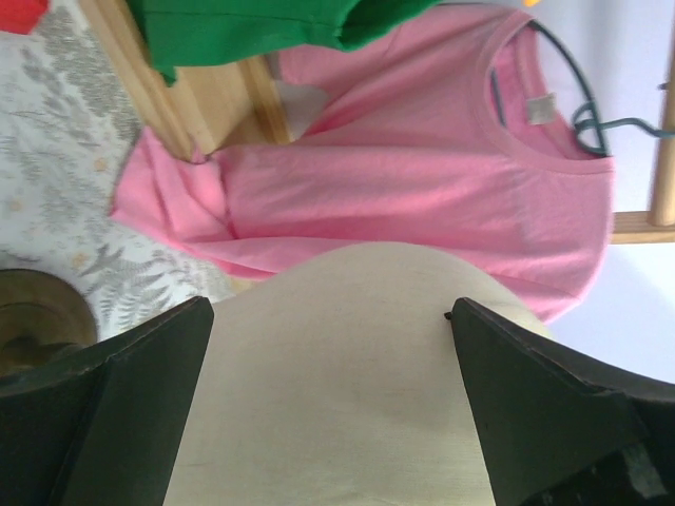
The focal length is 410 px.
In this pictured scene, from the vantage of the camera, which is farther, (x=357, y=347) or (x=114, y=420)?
(x=357, y=347)

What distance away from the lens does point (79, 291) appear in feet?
1.413

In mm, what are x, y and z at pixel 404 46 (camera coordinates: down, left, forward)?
(-276, -83, 530)

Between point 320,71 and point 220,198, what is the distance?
23.9 cm

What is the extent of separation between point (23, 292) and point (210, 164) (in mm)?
248

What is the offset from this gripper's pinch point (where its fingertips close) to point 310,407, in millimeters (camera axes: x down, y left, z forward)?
(37, 7, 5)

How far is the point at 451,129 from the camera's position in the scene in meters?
0.481

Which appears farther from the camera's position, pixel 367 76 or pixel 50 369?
pixel 367 76

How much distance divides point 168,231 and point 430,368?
451 mm

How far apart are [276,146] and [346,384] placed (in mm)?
475

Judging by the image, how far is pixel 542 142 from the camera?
0.444m

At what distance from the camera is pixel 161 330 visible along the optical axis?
0.112 metres

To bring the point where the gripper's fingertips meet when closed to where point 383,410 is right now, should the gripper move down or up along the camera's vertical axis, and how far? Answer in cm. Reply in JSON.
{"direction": "down", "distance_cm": 3.6}

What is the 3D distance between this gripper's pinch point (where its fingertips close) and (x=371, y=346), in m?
0.025

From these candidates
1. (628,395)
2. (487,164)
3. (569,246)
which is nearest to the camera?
(628,395)

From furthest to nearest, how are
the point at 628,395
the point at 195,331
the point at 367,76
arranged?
1. the point at 367,76
2. the point at 195,331
3. the point at 628,395

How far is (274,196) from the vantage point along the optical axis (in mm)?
537

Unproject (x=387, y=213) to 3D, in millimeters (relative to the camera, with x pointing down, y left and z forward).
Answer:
(-54, -57, 492)

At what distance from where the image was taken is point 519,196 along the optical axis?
0.428m

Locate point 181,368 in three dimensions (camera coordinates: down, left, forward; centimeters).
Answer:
(3.4, 4.9, 12.5)

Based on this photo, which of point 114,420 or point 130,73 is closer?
point 114,420

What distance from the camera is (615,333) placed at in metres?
0.707

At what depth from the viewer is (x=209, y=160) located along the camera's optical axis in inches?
20.84

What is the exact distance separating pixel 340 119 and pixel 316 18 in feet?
0.937

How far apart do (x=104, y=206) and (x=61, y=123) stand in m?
0.092

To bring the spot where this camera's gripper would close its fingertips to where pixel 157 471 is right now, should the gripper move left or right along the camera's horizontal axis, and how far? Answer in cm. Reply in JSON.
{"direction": "left", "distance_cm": 4.5}

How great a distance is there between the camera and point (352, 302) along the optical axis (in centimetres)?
17.3
